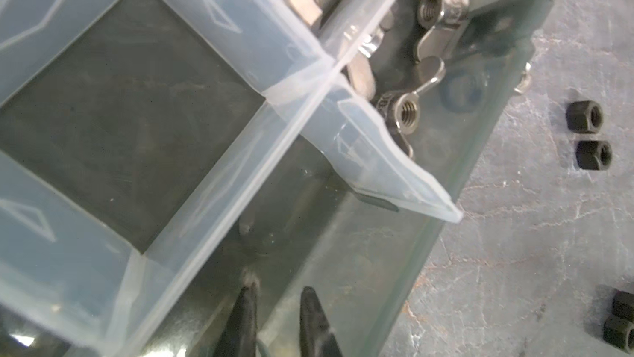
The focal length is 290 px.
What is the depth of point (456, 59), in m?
0.17
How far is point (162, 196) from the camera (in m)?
0.11
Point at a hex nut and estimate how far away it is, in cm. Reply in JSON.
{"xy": [614, 334], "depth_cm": 22.1}
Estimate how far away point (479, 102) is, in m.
0.17
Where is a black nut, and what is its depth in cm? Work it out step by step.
Pixel: (583, 113)
Opposite edges: (584, 101), (584, 133)
Size in the image = 133 - 101 = 32 px
Real size ≈ 2.1 cm
Distance = focal length · real size / size in the image = 290 · 2.1 / 32 = 19.0 cm
